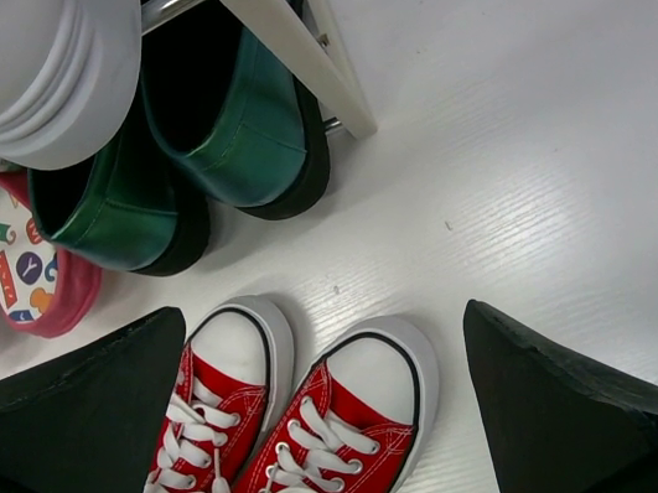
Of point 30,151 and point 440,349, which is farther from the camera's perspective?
point 440,349

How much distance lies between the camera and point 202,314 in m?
0.391

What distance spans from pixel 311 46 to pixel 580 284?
0.703 ft

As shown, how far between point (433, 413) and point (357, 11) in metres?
0.293

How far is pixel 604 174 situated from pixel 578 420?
0.895ft

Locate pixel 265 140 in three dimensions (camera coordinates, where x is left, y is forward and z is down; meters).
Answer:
(0.034, 0.268, -0.058)

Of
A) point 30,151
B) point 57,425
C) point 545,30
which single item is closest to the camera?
point 57,425

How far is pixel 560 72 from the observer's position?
0.317 metres

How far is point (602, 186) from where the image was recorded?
0.302 m

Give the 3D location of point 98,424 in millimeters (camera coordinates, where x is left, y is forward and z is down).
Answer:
(46, 97, 35)

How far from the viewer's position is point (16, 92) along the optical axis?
156mm

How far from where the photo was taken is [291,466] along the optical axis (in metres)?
0.296

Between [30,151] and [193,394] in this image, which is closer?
[30,151]

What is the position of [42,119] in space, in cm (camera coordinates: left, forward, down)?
(9.5, 16.4, -4.2)

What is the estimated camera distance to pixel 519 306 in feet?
1.023

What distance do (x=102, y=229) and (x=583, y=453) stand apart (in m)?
0.272

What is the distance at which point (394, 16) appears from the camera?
360 mm

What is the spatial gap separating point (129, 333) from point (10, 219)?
0.332 m

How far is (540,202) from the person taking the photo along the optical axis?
1.029 feet

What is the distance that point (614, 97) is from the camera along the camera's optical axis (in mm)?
305

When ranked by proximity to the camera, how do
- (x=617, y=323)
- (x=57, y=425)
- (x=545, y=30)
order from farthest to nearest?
(x=545, y=30)
(x=617, y=323)
(x=57, y=425)

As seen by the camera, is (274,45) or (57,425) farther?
(274,45)

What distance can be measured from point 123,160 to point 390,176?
175 millimetres
